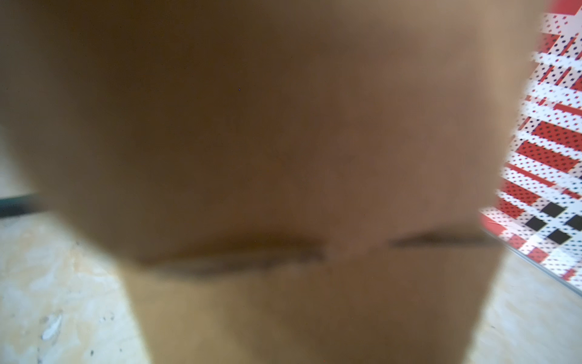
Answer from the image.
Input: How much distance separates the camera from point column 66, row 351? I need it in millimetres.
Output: 159 millimetres
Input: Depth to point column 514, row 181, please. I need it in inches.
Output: 14.6 inches
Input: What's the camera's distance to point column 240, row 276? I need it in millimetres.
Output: 105 millimetres
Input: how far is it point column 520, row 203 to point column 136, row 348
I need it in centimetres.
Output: 58.7 centimetres
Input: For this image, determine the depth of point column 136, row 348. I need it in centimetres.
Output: 16.7 centimetres
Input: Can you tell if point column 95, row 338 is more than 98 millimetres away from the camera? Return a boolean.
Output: True
